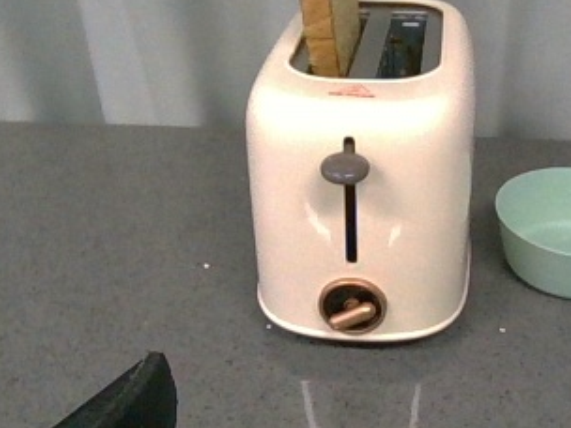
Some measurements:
What depth does the camera see the spot at x=365, y=128 at?
Answer: In camera coordinates, the spot at x=365, y=128 has a depth of 384 mm.
Estimate the distance between the camera and the spot at x=453, y=184.
Answer: Relative to the camera, the spot at x=453, y=184 sits at a depth of 401 mm.
Which has the larger depth value, the spot at x=385, y=158 or the spot at x=14, y=173?
Answer: When the spot at x=385, y=158 and the spot at x=14, y=173 are compared by camera distance, the farther is the spot at x=14, y=173.
Along the viewing direction, how far away is the spot at x=534, y=235?
Answer: The range from the camera to the spot at x=534, y=235 is 546 mm.
What distance is the spot at x=141, y=306 from the camera at?
Answer: The distance from the camera to the spot at x=141, y=306 is 520 mm.
Roughly how far is the spot at x=385, y=158 from the spot at x=453, y=184 in the actual scene?
Answer: The spot at x=385, y=158 and the spot at x=453, y=184 are 44 mm apart.
